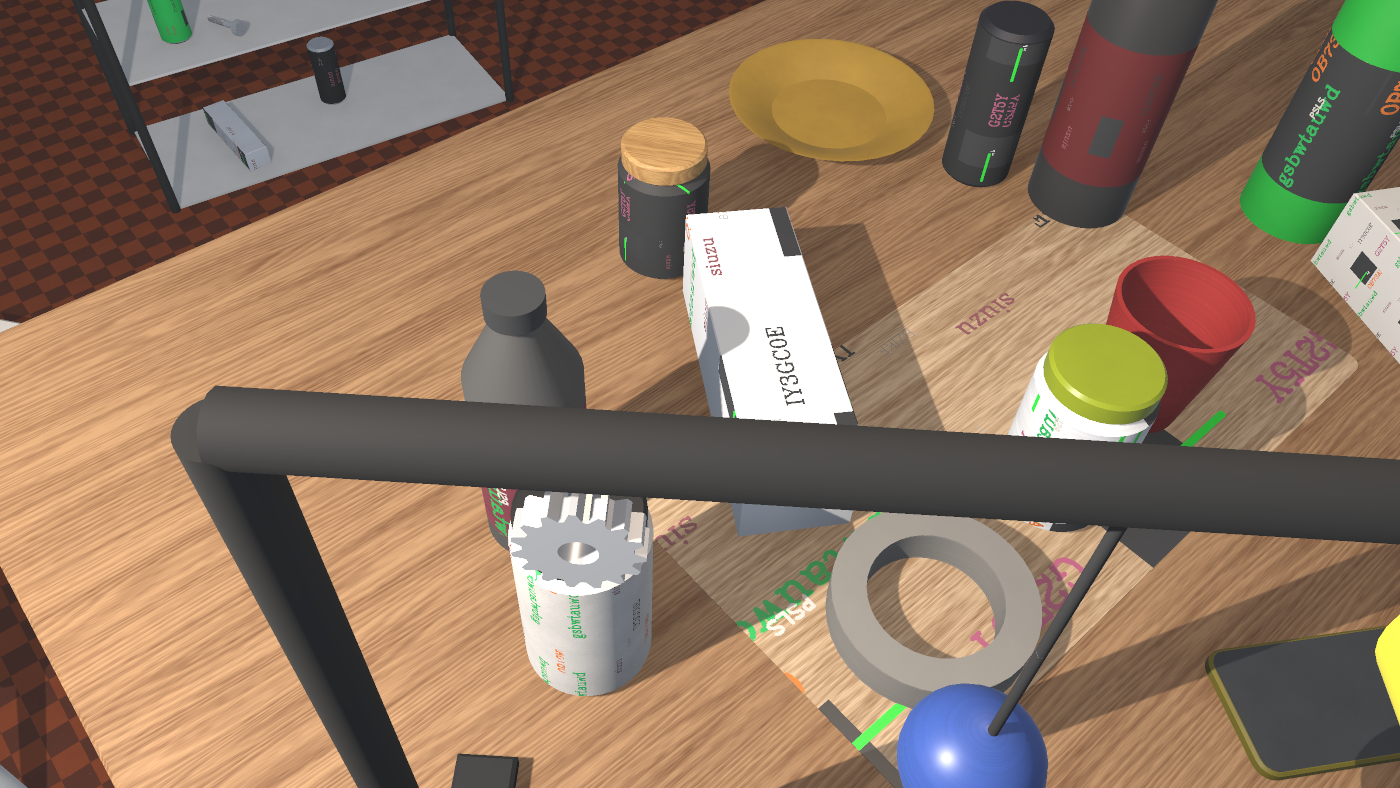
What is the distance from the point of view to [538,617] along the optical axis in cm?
51.8

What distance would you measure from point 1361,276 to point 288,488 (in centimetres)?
78.6

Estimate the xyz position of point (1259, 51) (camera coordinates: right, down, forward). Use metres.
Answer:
(0.513, -0.314, 1.003)

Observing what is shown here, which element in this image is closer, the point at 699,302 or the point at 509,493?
the point at 509,493

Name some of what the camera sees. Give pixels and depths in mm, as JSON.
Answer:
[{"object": "ball", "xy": [966, 745], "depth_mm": 301}]

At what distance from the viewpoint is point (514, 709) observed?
1.869 feet

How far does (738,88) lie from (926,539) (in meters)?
0.445

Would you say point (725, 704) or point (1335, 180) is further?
point (1335, 180)

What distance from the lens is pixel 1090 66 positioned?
74.8 centimetres

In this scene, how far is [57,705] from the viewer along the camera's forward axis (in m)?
1.464

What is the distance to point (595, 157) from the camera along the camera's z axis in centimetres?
86.4

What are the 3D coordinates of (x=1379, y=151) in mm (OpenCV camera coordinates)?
(477, -170, 768)

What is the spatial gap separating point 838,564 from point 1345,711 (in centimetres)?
27.7

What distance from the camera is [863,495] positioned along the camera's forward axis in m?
0.205

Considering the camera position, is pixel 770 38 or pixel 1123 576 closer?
pixel 1123 576

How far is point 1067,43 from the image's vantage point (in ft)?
3.273

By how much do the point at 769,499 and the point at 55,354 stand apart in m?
0.665

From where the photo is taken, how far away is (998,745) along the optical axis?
300 millimetres
